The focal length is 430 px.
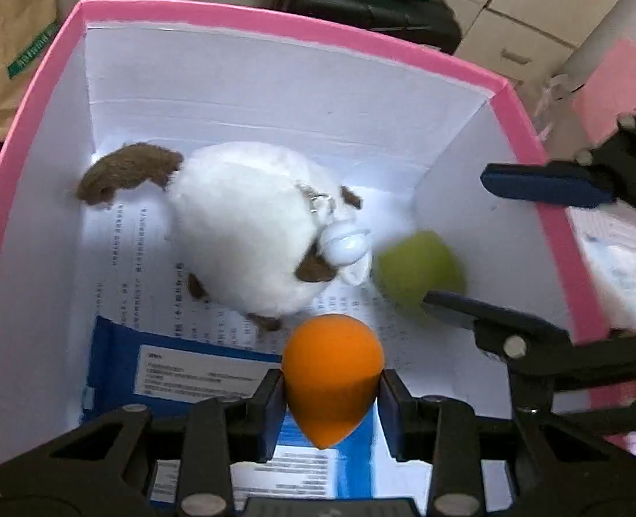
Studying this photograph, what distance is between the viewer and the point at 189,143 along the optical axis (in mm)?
216

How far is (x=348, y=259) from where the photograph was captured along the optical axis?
0.165m

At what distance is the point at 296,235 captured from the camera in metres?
0.168

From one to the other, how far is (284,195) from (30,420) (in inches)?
4.96

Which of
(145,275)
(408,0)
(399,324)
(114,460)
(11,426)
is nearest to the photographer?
(114,460)

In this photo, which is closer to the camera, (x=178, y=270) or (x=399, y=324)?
(x=178, y=270)

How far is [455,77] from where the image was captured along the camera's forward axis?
0.193 metres

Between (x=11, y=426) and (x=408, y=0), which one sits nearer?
(x=11, y=426)

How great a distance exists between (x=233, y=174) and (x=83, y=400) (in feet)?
0.383

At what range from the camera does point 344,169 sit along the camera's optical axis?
0.252m

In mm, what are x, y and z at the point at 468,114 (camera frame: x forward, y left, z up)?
(215, -81, 78)

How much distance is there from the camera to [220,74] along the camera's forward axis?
180 mm

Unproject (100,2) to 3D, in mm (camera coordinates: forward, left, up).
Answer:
(135, 87, 104)

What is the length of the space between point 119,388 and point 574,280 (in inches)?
7.74

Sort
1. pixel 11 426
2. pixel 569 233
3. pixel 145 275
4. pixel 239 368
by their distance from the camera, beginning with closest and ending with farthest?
pixel 11 426, pixel 569 233, pixel 239 368, pixel 145 275

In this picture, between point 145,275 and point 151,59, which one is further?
point 145,275

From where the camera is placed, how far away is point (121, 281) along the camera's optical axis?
20.0 cm

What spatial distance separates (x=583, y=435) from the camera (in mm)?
77

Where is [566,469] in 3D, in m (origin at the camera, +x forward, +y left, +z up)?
(0.062, -0.045, -0.038)

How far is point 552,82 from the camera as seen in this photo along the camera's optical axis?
40.50 inches

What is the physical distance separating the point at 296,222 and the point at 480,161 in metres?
0.111

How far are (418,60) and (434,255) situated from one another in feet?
0.320

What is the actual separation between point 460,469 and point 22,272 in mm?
134
